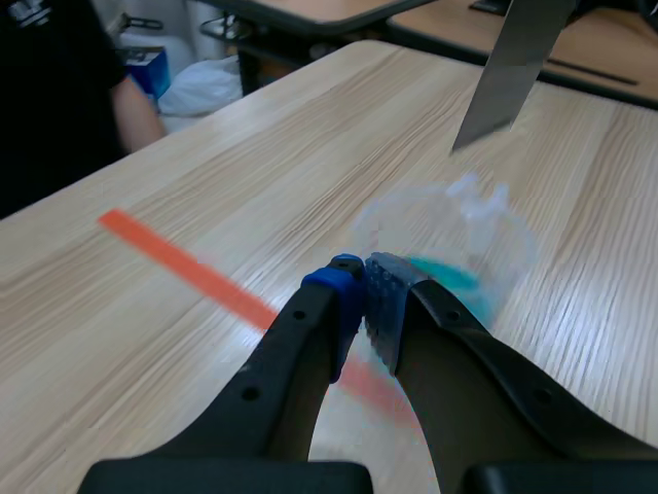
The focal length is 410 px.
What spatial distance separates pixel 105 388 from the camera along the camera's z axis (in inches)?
9.59

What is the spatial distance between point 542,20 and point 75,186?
39.7 cm

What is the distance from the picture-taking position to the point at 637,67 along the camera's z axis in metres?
0.62

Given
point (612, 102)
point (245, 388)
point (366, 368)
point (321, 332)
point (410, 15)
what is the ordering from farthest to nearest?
1. point (410, 15)
2. point (612, 102)
3. point (366, 368)
4. point (321, 332)
5. point (245, 388)

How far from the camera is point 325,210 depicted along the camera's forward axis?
36.3 centimetres

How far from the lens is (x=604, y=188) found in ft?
1.30

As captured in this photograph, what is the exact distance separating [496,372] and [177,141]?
447 millimetres

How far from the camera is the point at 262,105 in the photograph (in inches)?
19.76

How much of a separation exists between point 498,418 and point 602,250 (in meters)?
0.34

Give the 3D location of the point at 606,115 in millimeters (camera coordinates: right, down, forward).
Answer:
(345, -176, 504)

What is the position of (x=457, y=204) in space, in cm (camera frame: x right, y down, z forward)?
(11.5, -4.7, 37.1)

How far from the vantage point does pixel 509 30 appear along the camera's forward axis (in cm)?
14.3

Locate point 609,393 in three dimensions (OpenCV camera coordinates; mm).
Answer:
(170, 85, 245)

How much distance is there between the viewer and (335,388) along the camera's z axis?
0.804ft

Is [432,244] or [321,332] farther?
[432,244]

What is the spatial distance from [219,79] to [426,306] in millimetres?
1987

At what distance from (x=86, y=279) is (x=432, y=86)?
18.74 inches

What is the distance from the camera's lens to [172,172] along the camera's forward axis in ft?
1.31

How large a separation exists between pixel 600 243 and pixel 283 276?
0.881 ft

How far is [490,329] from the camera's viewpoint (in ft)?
0.91

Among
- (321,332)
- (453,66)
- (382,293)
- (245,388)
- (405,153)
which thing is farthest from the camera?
(453,66)

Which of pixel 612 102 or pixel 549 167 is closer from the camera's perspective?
pixel 549 167

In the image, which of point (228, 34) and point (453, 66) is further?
point (228, 34)
